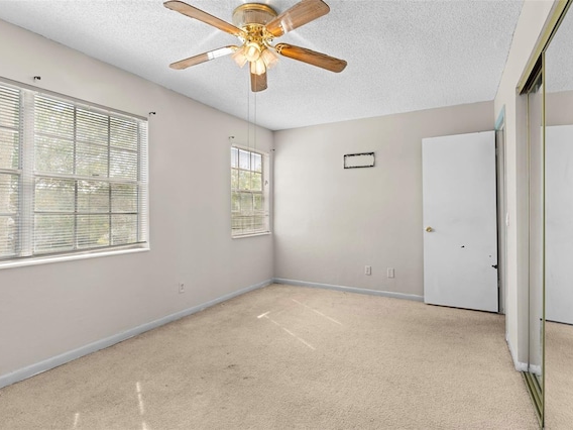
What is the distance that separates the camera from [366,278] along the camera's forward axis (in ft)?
15.4

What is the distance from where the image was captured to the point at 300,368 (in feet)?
8.28

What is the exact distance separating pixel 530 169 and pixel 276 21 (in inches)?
72.2

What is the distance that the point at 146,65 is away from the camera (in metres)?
2.98

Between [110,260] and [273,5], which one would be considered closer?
[273,5]

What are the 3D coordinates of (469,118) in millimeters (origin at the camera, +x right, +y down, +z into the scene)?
(2263, -1189, 4052)

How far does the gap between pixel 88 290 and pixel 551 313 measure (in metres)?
3.21

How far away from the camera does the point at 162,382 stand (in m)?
2.35

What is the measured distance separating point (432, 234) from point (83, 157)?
3864mm

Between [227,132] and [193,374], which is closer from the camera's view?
[193,374]

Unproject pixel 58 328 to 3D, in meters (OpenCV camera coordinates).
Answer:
(-1.77, 0.88, 2.61)

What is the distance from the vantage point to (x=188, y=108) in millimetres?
3829

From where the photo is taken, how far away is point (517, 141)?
2.33 meters

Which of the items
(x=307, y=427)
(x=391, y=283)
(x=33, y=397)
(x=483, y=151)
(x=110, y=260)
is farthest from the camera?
(x=391, y=283)

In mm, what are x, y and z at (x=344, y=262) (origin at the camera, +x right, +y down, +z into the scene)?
(857, 707, 4871)

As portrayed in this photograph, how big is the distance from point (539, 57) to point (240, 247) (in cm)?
376

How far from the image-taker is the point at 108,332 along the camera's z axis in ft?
9.76

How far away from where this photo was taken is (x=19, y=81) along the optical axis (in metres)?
2.41

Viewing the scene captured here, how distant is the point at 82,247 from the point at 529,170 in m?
3.45

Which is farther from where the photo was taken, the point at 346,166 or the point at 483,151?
the point at 346,166

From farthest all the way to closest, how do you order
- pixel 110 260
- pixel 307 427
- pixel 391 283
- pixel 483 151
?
pixel 391 283 > pixel 483 151 > pixel 110 260 > pixel 307 427

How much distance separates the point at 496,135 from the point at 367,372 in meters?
3.11

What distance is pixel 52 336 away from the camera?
2575mm
